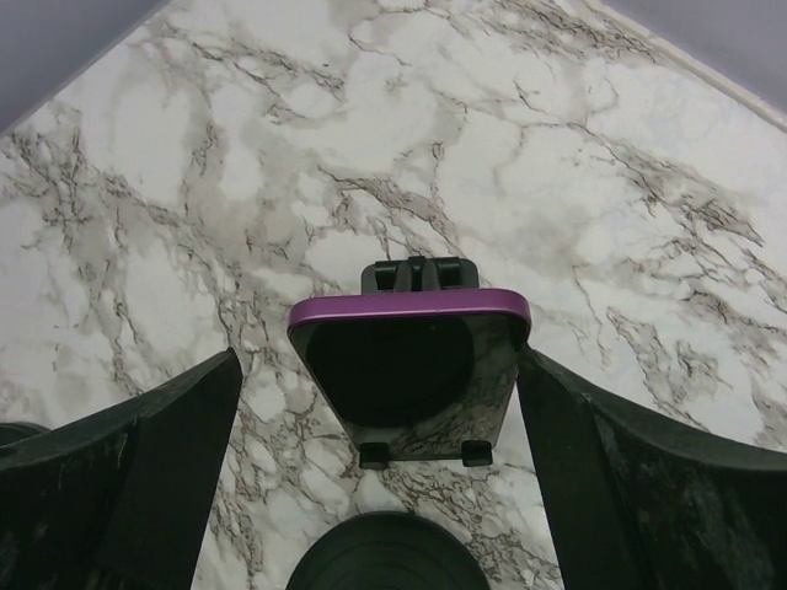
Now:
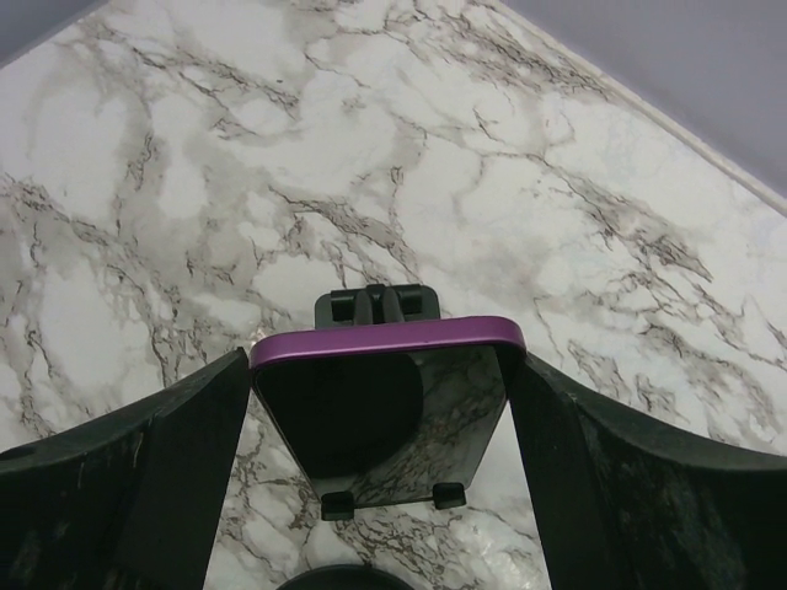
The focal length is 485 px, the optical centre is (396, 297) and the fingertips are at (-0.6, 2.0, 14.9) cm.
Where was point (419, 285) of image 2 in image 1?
[458, 258]
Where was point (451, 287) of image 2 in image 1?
[491, 256]
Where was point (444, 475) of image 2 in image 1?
[486, 435]
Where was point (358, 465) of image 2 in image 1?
[407, 418]
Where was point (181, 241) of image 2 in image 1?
[240, 220]
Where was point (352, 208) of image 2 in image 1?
[395, 184]
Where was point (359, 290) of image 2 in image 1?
[401, 261]
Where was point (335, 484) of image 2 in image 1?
[383, 434]
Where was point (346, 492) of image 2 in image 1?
[384, 442]
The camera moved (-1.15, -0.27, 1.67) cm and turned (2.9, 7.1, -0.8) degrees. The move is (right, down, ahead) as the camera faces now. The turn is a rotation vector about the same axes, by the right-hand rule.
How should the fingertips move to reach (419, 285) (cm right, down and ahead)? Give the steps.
Match in image 1: (458, 258)
Lens distortion: small
With the camera's turn undone = (458, 258) rotated by (-2.9, -7.1, 0.8) degrees = (398, 283)
Shift in x = 398 − 419 = -21 px
Pixels from centre = 398 − 396 = 2 px
Depth = (focal length × move right − pixels from centre × move ahead) ÷ shift = (485 × (-1.15) − 2 × 1.67) ÷ (-21) = (-557.75 − 3.34) ÷ (-21) = -561.09 ÷ (-21) = 26.7 cm
Right of the camera = (x − centre x) × depth ÷ focal length = (419 − 396) × 26.7 ÷ 485 = 1.3 cm
Down from the camera = (y − centre y) × depth ÷ focal length = (285 − 297) × 26.7 ÷ 485 = -0.7 cm
Offset = (right, down, depth) − fingertips = (1.3, -0.7, 26.7) − (-0.6, 2.0, 14.9) = (1.9, -2.7, 11.8) cm
If I closed now, would that point be between the fingertips? no
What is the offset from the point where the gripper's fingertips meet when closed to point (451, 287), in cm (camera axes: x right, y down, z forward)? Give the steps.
Match in image 1: (491, 256)
Lens distortion: small
With the camera's turn undone = (491, 256) rotated by (-2.9, -7.1, 0.8) degrees = (430, 282)
Shift in x = 430 − 451 = -21 px
Pixels from centre = 430 − 396 = 34 px
Depth = (focal length × move right − pixels from centre × move ahead) ÷ shift = (485 × (-1.15) − 34 × 1.67) ÷ (-21) = (-557.75 − 56.78) ÷ (-21) = -614.53 ÷ (-21) = 29.3 cm
Right of the camera = (x − centre x) × depth ÷ focal length = (451 − 396) × 29.3 ÷ 485 = 3.3 cm
Down from the camera = (y − centre y) × depth ÷ focal length = (287 − 297) × 29.3 ÷ 485 = -0.6 cm
Offset = (right, down, depth) − fingertips = (3.3, -0.6, 29.3) − (-0.6, 2.0, 14.9) = (3.9, -2.6, 14.4) cm
If I closed now, would that point be between the fingertips? no
